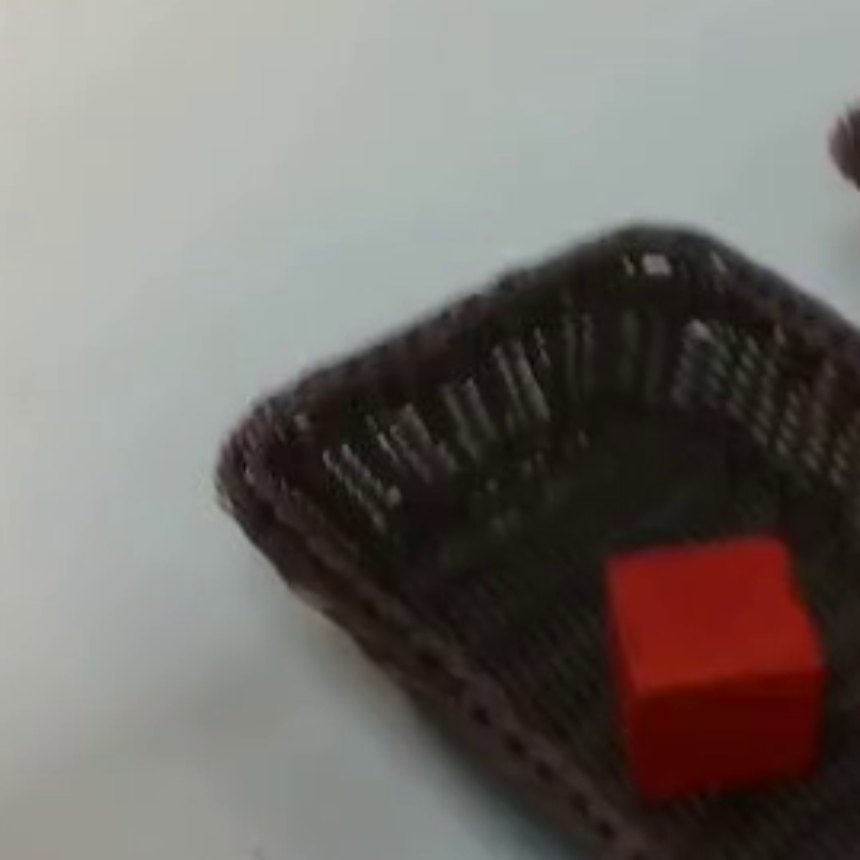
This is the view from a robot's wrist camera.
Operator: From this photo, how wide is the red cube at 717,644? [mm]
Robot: about 53 mm
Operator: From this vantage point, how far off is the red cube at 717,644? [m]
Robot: about 0.507 m
